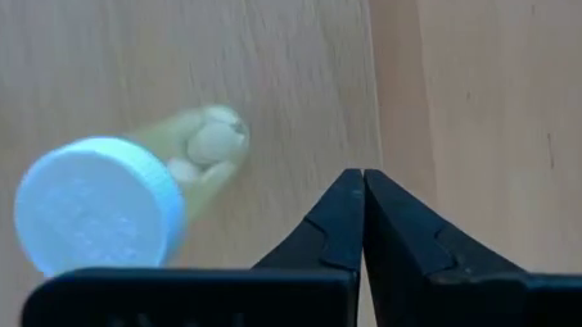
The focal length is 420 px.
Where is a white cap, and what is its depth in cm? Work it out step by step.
Location: (99, 200)
Opposite edges: (14, 212), (183, 196)
Size in pixels = sqrt((183 - 14)**2 + (212 - 196)**2) = 170 px
True size ~ 2.9 cm
Depth = focal length * true size / size in pixels = 420 * 2.9 / 170 = 7.2 cm
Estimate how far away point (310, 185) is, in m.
0.132
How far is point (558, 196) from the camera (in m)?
0.271
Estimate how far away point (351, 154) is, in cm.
12.9
